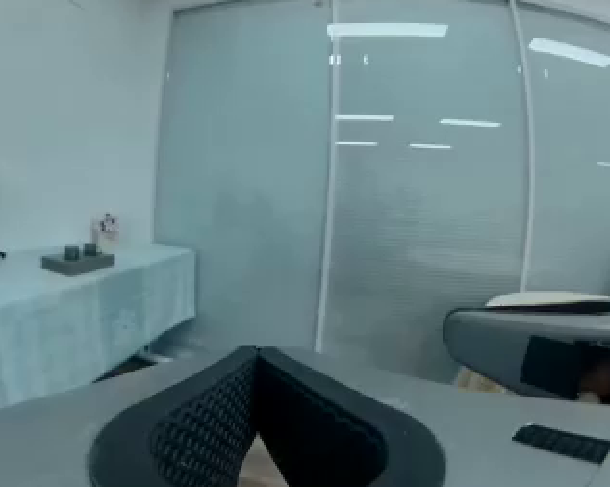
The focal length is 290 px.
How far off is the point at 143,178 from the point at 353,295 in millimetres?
1441

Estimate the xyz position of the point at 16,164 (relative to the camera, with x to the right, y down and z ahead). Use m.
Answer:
(-1.292, -0.326, 0.886)

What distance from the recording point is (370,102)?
56.38 inches

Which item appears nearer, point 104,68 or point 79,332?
point 79,332

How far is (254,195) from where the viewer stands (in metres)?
1.57

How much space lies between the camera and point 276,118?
1.49m

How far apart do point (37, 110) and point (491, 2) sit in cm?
255.1

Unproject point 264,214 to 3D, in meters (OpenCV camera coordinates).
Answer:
(-0.219, -0.157, 1.576)

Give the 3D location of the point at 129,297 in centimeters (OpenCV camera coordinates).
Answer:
(-72.2, 24.6, 108.0)

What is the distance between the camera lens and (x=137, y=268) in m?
1.11

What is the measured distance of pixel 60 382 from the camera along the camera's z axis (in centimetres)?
71.9

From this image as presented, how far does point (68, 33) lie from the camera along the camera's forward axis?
958 mm

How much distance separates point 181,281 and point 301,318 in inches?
27.44

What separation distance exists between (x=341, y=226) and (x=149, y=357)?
143.0 centimetres

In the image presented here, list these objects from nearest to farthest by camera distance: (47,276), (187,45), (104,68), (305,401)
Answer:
1. (305,401)
2. (47,276)
3. (104,68)
4. (187,45)

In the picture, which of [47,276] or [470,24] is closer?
[47,276]

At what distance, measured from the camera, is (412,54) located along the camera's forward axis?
4.485 ft

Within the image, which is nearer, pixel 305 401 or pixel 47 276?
pixel 305 401

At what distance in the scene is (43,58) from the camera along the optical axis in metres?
0.87

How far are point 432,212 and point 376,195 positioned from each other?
302 mm

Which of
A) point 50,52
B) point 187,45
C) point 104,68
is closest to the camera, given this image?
point 50,52

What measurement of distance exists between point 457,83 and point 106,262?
6.278ft

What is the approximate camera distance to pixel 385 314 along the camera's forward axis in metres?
1.57
